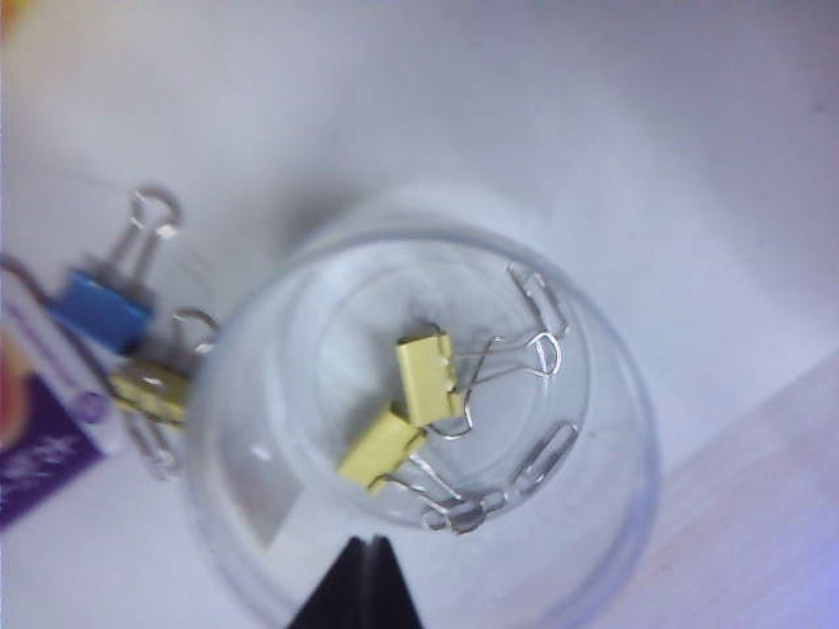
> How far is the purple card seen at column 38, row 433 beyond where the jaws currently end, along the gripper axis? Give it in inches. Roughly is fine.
3 in.
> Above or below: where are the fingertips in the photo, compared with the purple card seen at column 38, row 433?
Below.
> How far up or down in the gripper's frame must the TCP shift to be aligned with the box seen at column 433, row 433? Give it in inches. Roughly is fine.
2 in down.
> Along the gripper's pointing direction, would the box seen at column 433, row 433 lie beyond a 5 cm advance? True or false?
True.
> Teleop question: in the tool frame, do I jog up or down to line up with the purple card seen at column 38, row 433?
Down.
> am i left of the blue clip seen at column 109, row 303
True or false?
False.
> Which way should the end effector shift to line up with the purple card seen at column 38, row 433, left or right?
Left.
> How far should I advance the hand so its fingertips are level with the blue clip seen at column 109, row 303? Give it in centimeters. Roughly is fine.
9 cm.
